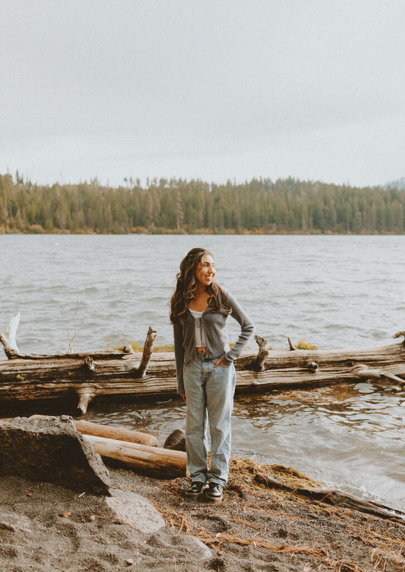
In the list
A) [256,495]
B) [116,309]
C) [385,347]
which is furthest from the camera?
[116,309]

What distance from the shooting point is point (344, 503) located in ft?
15.0

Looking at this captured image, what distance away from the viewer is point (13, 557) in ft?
9.48

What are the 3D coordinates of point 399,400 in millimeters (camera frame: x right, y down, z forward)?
(3868, 2238, 9242)

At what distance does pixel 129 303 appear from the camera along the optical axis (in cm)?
2269

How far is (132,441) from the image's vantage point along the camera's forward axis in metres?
5.69

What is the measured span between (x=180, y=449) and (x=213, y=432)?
1298mm

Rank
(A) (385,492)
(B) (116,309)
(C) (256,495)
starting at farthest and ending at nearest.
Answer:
(B) (116,309) > (A) (385,492) > (C) (256,495)

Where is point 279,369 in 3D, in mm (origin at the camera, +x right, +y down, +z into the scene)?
(1505, 1625, 9180)

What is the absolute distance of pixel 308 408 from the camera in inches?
341

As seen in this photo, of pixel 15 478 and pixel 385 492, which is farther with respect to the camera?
pixel 385 492

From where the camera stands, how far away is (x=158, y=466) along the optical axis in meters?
5.02

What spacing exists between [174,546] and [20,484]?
142 cm

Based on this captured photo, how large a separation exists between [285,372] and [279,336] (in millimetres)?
6449

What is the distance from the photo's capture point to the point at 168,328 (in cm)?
1688

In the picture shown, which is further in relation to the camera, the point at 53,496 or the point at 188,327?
the point at 188,327

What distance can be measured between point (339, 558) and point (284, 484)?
157 centimetres

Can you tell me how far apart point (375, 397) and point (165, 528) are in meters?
6.72

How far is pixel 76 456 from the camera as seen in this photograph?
3.93m

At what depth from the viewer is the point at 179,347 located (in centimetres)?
459

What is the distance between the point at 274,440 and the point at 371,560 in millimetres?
3962

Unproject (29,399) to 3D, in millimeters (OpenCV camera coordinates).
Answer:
(-2854, 1877, 7789)
